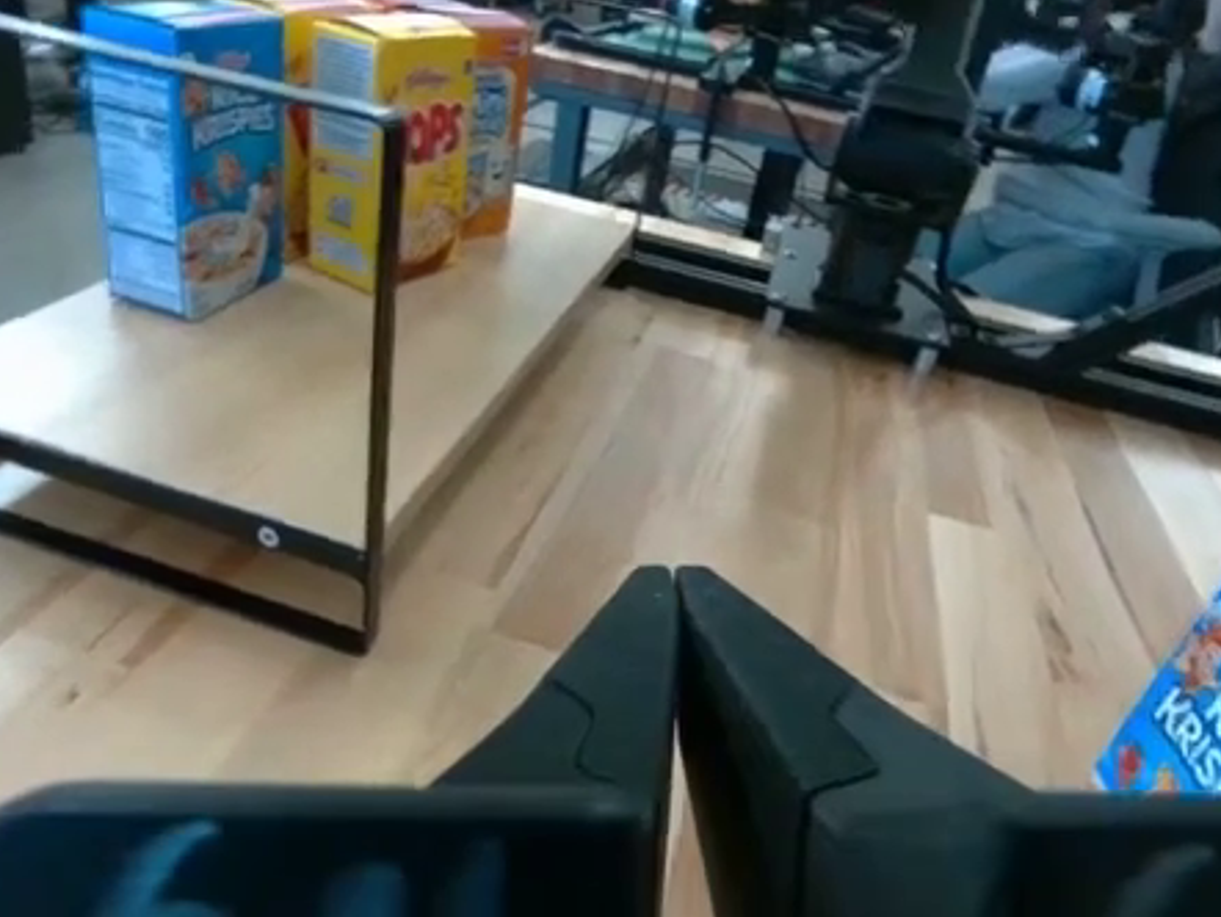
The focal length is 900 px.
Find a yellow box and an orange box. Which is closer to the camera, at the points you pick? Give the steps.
Yellow box: at (393, 59), depth ≈ 39.9 cm
Orange box: at (504, 34), depth ≈ 47.7 cm
Comparison: 39.9 < 47.7
Answer: yellow box
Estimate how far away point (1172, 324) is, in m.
0.57
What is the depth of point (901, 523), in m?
0.44
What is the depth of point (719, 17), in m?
1.56
